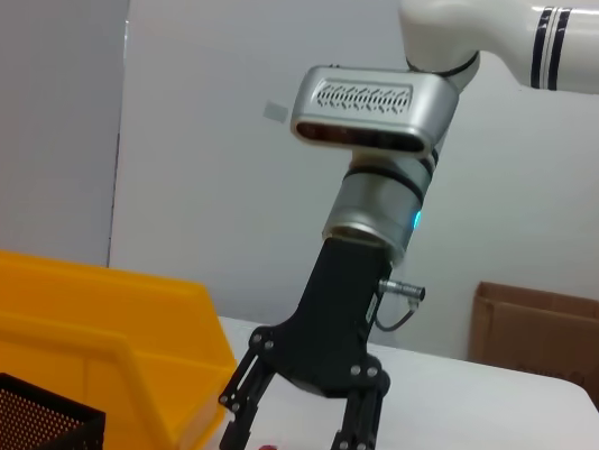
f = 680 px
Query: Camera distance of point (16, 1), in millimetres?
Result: About 640 millimetres
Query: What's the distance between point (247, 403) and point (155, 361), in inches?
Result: About 5.3 inches
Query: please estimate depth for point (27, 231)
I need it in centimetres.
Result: About 71.2 centimetres
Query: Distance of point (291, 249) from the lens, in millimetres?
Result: About 918 millimetres
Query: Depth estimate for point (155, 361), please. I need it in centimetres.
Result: About 53.8 centimetres
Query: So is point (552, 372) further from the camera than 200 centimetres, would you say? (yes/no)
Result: Yes
